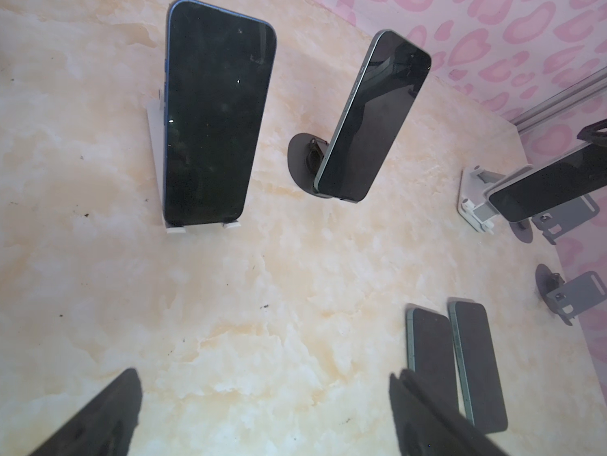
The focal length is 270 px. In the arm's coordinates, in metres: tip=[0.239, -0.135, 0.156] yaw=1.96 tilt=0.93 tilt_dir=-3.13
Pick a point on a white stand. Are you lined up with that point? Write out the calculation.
White stand: at (155, 108)
Spot straight below the gripper: (181, 363)
Error right in the image ≈ -0.050 m
Error up in the image ≈ 0.214 m
Image right, in the arm's axes = (cos(yaw), sin(yaw)) = (cos(1.96), sin(1.96)) = (-0.379, 0.925)
Image up, in the arm's axes = (-sin(yaw), cos(yaw)) = (-0.925, -0.379)
Move = error right × image right + error up × image up = -0.050 × (-0.379, 0.925) + 0.214 × (-0.925, -0.379) = (-0.179, -0.127) m
New position = tip + move = (0.239, -0.135) + (-0.179, -0.127) = (0.060, -0.262) m
Length of the move = √((-0.179)² + (-0.127)²) = 0.219 m
Lined up (within 0.02 m)? 0.219 ≥ 0.02, so no
